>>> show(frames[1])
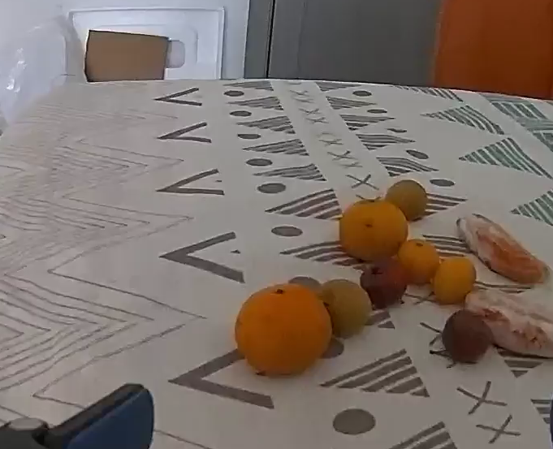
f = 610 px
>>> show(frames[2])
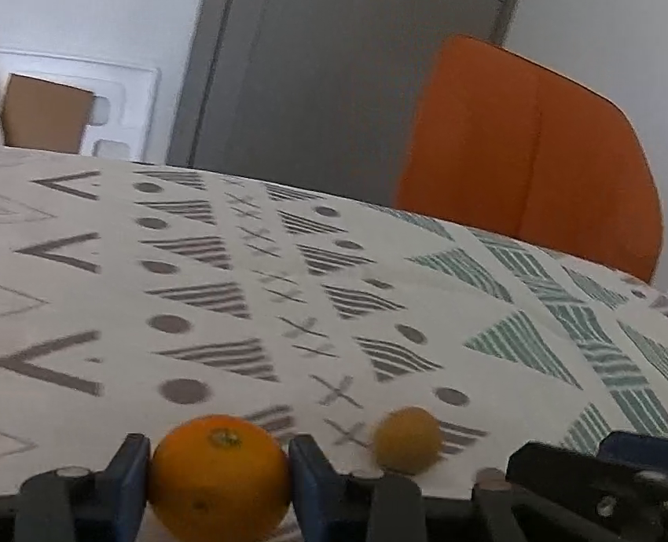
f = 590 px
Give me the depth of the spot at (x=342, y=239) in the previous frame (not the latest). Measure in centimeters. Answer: 34.0 centimeters.
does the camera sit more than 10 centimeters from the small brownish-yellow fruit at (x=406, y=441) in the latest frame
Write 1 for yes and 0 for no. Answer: 1
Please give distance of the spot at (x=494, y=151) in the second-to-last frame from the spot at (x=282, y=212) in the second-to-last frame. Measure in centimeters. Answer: 21.5 centimeters.
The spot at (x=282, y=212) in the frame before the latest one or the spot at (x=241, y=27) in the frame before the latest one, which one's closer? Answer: The spot at (x=282, y=212) in the frame before the latest one.
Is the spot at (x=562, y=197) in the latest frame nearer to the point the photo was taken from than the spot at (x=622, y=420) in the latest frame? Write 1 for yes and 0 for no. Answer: 0
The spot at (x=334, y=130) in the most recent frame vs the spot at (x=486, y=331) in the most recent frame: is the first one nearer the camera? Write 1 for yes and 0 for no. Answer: 0
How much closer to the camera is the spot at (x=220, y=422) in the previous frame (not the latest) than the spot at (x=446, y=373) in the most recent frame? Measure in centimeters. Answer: 4.3 centimeters.
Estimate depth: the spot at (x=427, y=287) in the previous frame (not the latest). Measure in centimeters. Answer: 32.8 centimeters.
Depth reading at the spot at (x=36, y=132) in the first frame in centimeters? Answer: 46.7 centimeters.
